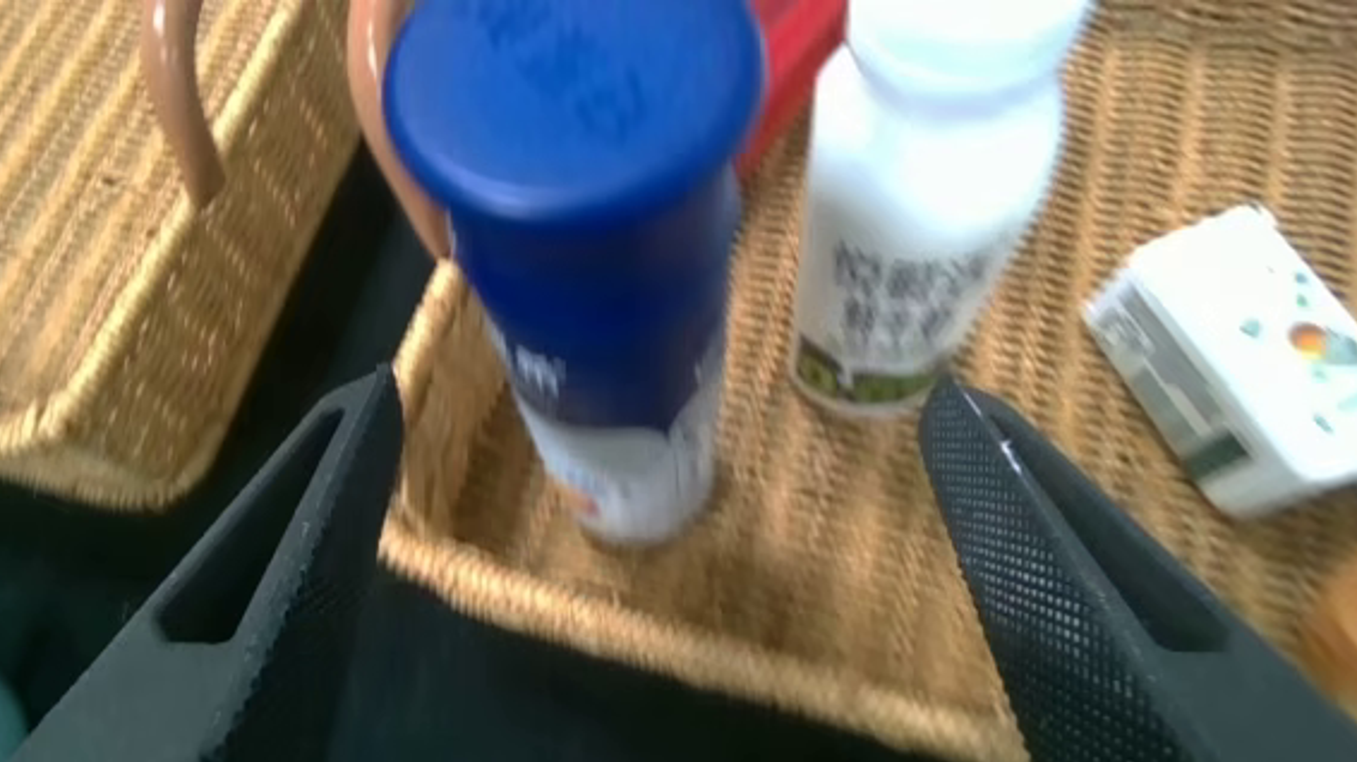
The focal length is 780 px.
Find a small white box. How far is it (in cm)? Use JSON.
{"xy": [1240, 360], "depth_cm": 21.9}
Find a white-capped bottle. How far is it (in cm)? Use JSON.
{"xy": [919, 219], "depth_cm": 16.3}
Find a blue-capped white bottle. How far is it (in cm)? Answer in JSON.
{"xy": [557, 219], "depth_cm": 9.6}
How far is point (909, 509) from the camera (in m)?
0.256
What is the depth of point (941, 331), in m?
0.202
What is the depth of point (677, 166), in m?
0.096
